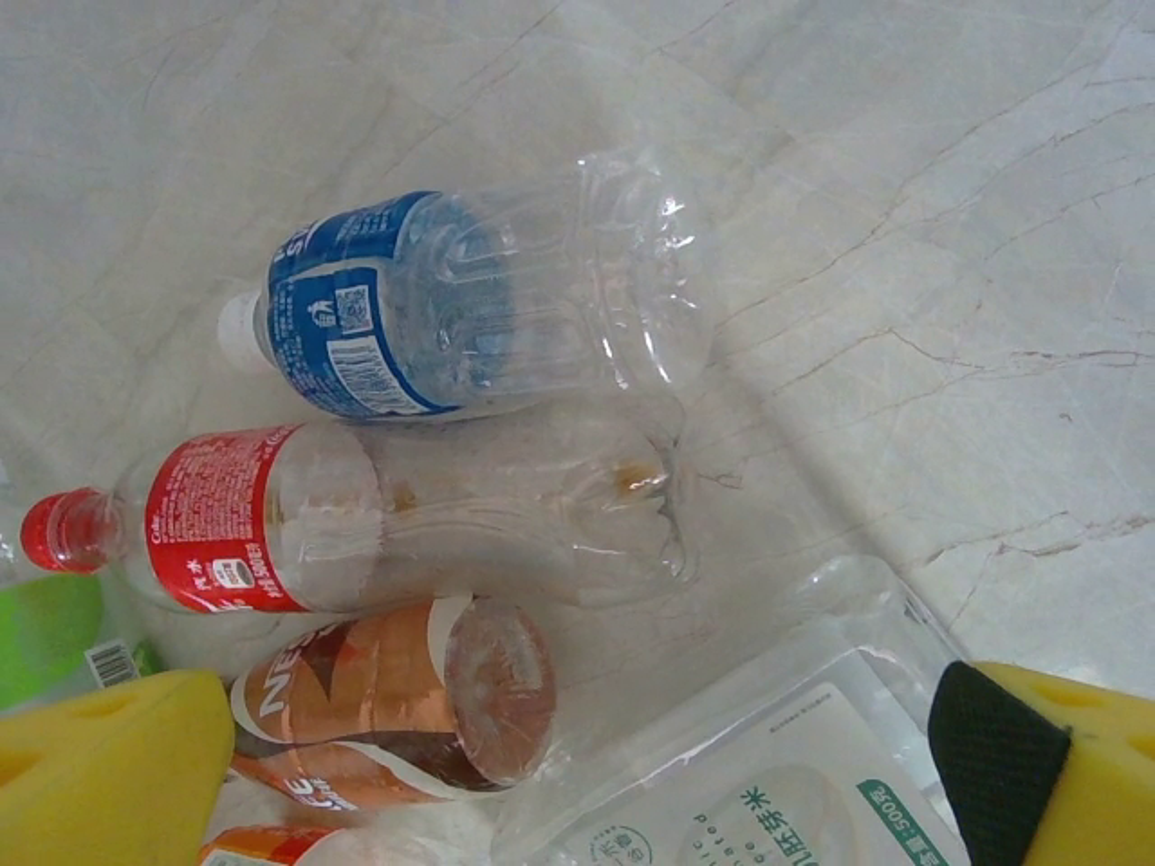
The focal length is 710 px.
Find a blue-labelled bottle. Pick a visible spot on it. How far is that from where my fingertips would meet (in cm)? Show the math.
Where the fingertips would meet: pixel (580, 702), depth ≈ 9.3 cm
Blue-labelled bottle: pixel (482, 302), depth ≈ 17.4 cm
Ahead = object depth − fingertip depth = 17.4 − 9.3 = 8.1 cm
Right of the fingertips ≈ -2.3 cm
Down from the fingertips ≈ -6.8 cm
Straight-line distance = √(ahead² + right² + down²) = √(8.1² + (-2.3)² + (-6.8)²) = 10.8 cm
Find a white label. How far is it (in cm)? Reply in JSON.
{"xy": [803, 789], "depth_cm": 17.2}
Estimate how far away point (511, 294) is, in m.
0.17
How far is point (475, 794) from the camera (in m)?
0.20
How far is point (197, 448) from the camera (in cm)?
22.7
